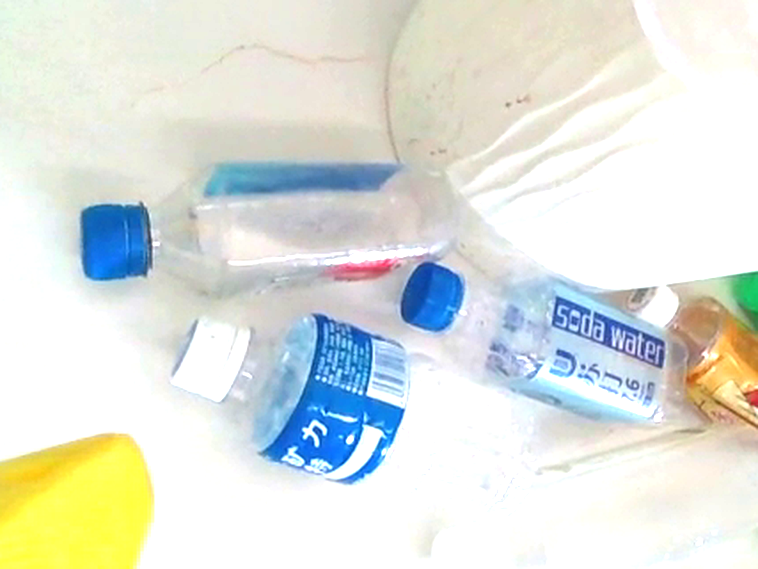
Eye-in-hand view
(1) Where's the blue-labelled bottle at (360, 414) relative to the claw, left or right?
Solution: Left.
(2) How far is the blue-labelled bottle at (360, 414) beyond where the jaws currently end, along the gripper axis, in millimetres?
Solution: About 145 mm.
